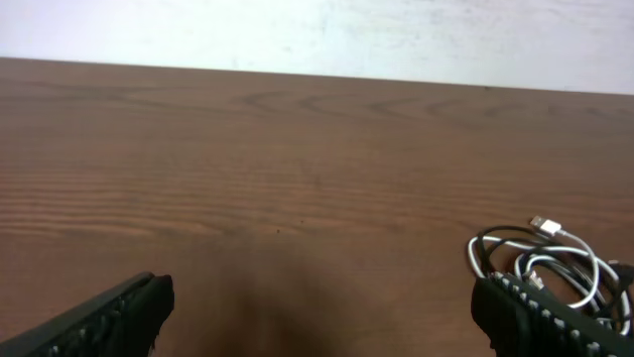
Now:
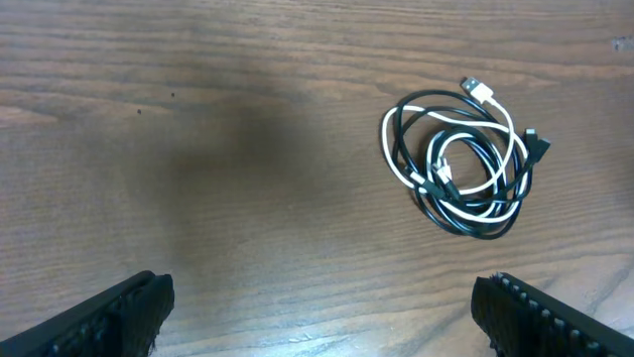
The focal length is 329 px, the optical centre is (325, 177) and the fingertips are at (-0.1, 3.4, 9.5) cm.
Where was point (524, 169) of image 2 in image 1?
[620, 289]
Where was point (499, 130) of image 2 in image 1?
[577, 254]
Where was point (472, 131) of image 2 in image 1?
[552, 253]
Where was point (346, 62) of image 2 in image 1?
[428, 205]
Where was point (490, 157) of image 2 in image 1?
[578, 279]
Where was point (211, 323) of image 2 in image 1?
out of view
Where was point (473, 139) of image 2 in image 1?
[555, 262]
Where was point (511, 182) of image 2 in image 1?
[610, 300]
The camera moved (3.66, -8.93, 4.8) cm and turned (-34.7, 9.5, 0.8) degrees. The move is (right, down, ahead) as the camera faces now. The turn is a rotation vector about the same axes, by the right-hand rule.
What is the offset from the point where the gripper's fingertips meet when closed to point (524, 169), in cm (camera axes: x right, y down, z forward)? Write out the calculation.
In image 1: (620, 289)
Lens distortion: small
Without the rotation = (620, 289) rotated by (34.7, -9.5, -0.8) degrees = (531, 78)
Disparity in y = 78 - 169 = -91 px
Pixels from centre = 78 - 177 = -99 px
Depth = (focal length * move down - pixels from centre * move ahead) / disparity = (329 * (-8.93) - (-99) * 4.8) / (-91) = (-2937.97 - (-475.2)) / (-91) = -2462.77 / (-91) = 27.1 cm
Right of the camera: about 16.7 cm
Down from the camera: about -0.6 cm
Offset = (right, down, depth) - fingertips = (16.7, -0.6, 27.1) - (-0.1, 3.4, 9.5) = (16.8, -4.0, 17.6) cm
Is that point where the fingertips would close? no
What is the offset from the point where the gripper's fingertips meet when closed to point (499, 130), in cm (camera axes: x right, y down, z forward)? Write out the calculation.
In image 1: (577, 254)
Lens distortion: small
Without the rotation = (577, 254) rotated by (34.7, -9.5, -0.8) degrees = (508, 46)
Disparity in y = 46 - 130 = -84 px
Pixels from centre = 46 - 177 = -131 px
Depth = (focal length * move down - pixels from centre * move ahead) / disparity = (329 * (-8.93) - (-131) * 4.8) / (-84) = (-2937.97 - (-628.8)) / (-84) = -2309.17 / (-84) = 27.5 cm
Right of the camera: about 14.7 cm
Down from the camera: about -3.9 cm
Offset = (right, down, depth) - fingertips = (14.7, -3.9, 27.5) - (-0.1, 3.4, 9.5) = (14.8, -7.3, 18.0) cm
Is that point where the fingertips would close? no
